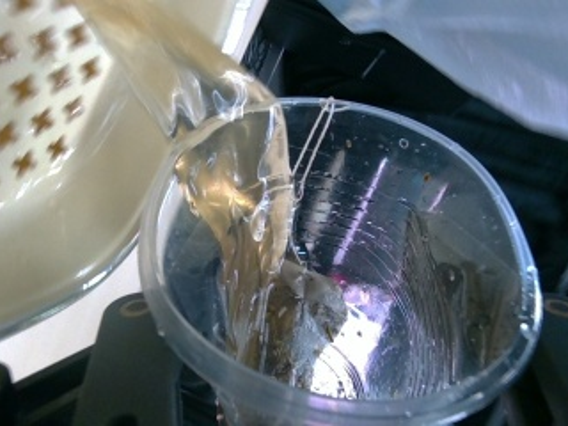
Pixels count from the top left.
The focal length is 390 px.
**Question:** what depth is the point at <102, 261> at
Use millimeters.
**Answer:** 118 millimeters

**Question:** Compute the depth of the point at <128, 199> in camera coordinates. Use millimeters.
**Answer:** 127 millimeters

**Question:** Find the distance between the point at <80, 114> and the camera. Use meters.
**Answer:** 0.119 meters

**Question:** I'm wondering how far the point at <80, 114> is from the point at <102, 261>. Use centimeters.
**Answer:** 4.6 centimeters

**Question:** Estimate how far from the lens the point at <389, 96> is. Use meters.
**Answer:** 2.097 meters

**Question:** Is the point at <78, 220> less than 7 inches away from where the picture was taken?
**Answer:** yep

